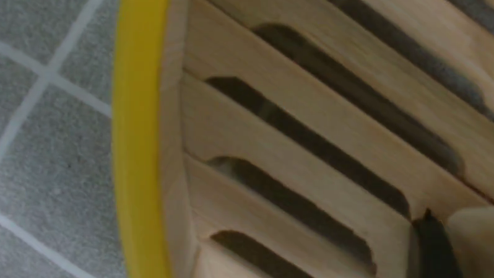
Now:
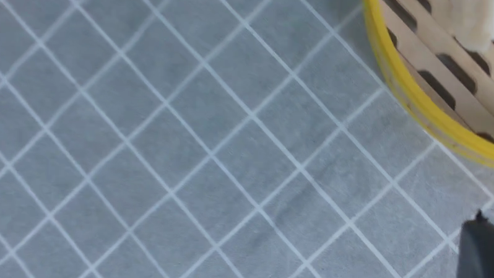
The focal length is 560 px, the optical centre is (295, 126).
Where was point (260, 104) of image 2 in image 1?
out of view
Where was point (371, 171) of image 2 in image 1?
out of view
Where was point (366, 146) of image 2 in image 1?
out of view
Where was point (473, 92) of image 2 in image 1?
out of view
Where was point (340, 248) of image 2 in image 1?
out of view
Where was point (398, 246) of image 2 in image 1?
out of view
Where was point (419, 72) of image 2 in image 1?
out of view
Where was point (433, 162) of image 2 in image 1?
out of view
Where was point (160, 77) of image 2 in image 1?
out of view
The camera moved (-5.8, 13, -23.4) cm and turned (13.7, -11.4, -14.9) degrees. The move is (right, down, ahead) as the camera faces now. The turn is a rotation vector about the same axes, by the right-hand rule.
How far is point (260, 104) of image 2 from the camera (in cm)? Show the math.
Same point in image 1: out of view, so can't triangulate
Depth by eye: about 38.3 cm
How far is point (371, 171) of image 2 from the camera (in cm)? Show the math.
Same point in image 1: out of view, so can't triangulate
Depth by eye: about 36.7 cm
